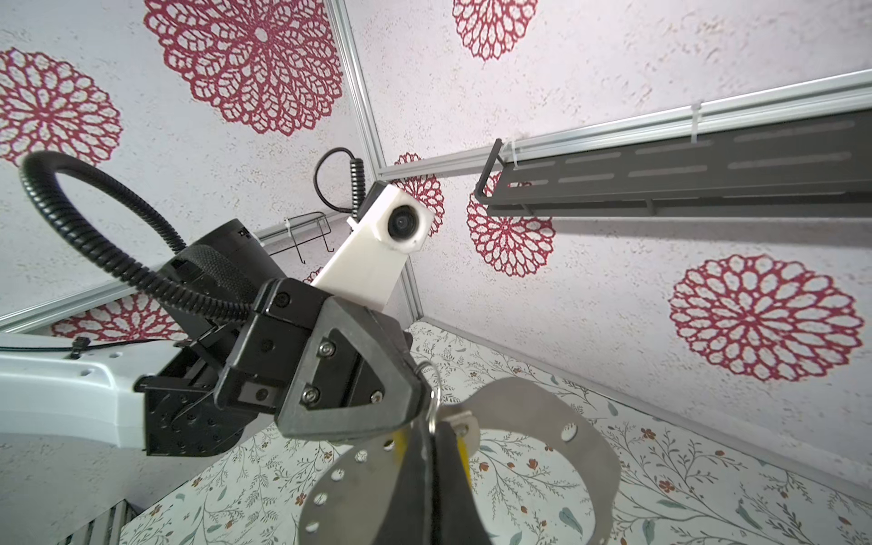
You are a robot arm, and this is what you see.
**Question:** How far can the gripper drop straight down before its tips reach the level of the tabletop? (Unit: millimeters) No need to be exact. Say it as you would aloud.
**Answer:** Three hundred seventy millimetres.

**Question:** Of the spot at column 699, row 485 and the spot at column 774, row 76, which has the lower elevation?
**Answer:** The spot at column 699, row 485.

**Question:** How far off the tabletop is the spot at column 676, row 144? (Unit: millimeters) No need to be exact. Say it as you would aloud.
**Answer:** Three hundred eighty-six millimetres.

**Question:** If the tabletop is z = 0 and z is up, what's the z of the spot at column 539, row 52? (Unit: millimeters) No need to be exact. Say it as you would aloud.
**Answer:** Five hundred thirty-three millimetres.

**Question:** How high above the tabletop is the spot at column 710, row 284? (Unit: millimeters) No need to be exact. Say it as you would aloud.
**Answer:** Two hundred two millimetres.

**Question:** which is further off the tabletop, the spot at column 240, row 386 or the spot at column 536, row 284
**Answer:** The spot at column 240, row 386.

